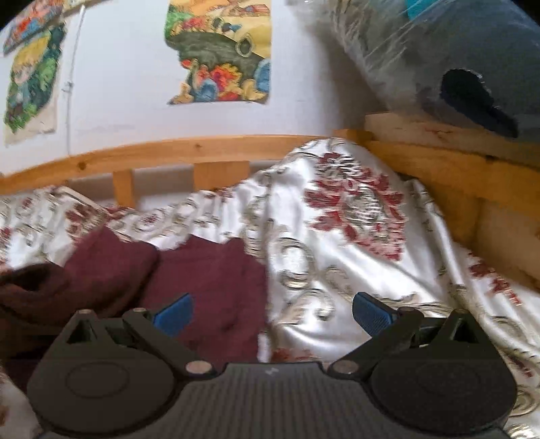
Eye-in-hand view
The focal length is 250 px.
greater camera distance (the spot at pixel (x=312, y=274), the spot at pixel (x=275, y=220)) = The spot at pixel (x=275, y=220).
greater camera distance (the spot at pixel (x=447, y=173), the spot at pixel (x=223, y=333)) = The spot at pixel (x=447, y=173).
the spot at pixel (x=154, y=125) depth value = 19.6 inches.
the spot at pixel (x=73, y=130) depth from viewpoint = 17.7 inches.
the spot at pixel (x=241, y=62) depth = 19.0 inches.
